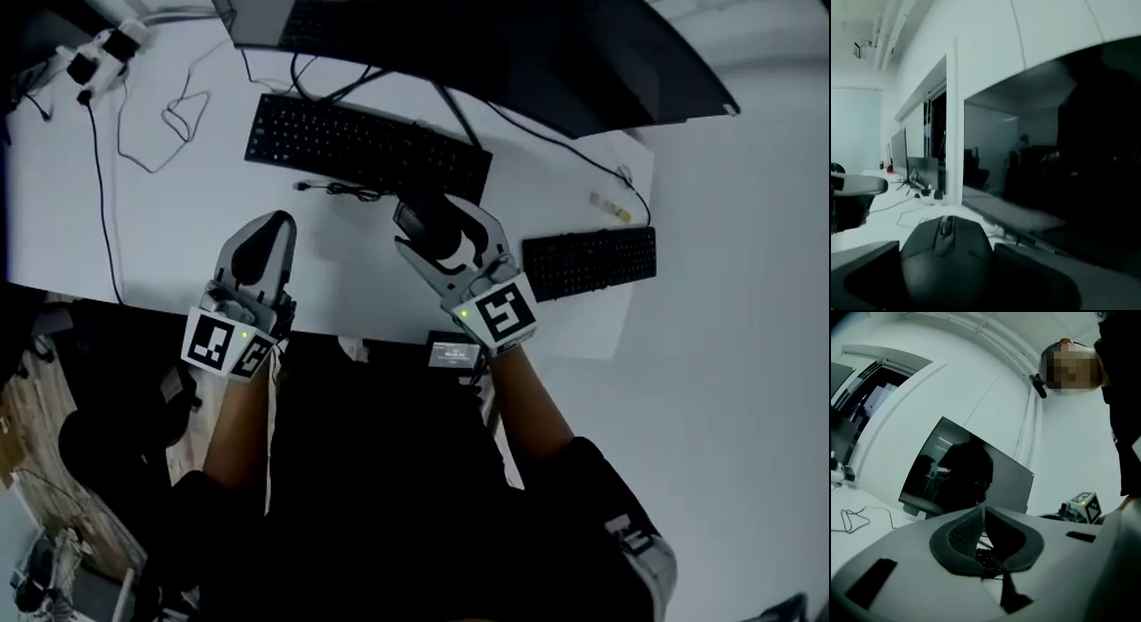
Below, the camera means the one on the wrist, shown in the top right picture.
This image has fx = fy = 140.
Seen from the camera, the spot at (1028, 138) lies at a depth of 30 centimetres.
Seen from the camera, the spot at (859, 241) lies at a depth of 29 centimetres.
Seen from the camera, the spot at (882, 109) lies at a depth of 228 centimetres.
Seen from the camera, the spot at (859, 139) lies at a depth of 200 centimetres.
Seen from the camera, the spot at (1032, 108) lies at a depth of 30 centimetres.
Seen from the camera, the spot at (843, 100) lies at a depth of 177 centimetres.
